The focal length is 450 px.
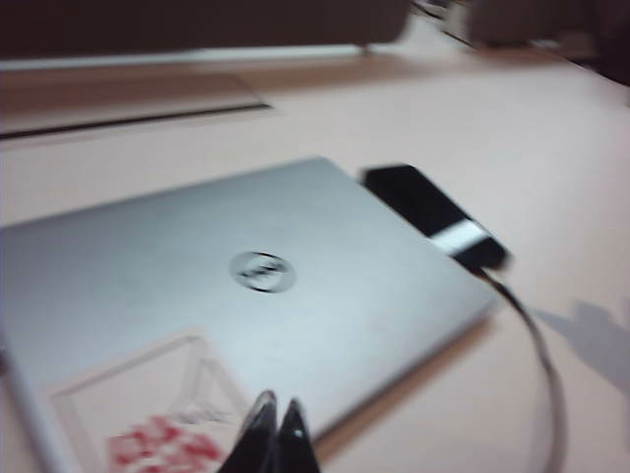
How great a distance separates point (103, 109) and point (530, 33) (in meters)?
1.132

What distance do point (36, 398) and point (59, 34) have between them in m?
0.438

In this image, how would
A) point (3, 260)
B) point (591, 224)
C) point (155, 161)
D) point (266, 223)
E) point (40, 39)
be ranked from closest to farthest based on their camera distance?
point (3, 260) → point (266, 223) → point (155, 161) → point (40, 39) → point (591, 224)

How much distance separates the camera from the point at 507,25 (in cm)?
111.4

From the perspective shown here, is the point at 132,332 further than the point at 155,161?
No

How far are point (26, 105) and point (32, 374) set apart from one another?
13.20 inches

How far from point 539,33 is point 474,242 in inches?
41.33

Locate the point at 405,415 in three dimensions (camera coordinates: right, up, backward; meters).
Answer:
(0.058, -0.115, -0.288)

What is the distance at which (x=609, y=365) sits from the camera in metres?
0.364

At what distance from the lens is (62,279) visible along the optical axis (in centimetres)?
28.7

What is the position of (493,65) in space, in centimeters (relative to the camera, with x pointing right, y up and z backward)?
(39.7, 37.8, -99.7)

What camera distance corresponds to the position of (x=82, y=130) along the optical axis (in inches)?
17.74

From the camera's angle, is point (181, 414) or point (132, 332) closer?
point (181, 414)

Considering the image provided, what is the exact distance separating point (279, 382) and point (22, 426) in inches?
5.34

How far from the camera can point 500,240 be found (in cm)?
46.9

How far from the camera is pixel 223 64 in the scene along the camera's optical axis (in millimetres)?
655

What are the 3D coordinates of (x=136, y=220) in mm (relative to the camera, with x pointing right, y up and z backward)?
(-134, 12, -341)

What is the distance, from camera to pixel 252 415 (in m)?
0.246

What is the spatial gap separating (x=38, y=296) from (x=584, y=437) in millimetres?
367

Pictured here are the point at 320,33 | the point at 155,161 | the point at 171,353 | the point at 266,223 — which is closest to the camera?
the point at 171,353

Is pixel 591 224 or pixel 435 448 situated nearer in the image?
pixel 435 448

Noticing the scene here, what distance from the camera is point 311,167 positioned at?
1.504ft

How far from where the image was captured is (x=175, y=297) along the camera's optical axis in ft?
0.968
